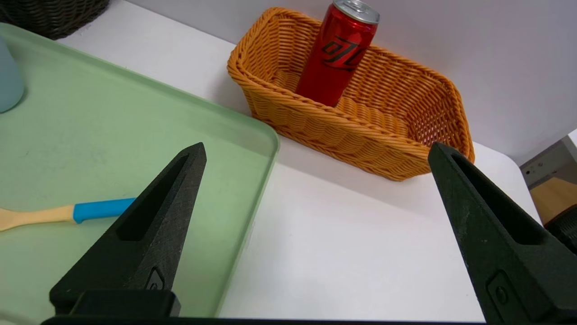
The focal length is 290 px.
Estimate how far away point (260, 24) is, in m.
0.37
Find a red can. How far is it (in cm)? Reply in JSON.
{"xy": [347, 32], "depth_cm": 28.9}
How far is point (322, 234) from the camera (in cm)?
31.0
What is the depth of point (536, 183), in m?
0.79
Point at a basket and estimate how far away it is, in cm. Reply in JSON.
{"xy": [397, 113], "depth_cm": 46.1}
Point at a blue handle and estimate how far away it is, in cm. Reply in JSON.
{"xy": [93, 210], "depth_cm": 24.2}
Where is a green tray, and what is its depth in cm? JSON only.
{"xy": [99, 125], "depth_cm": 31.3}
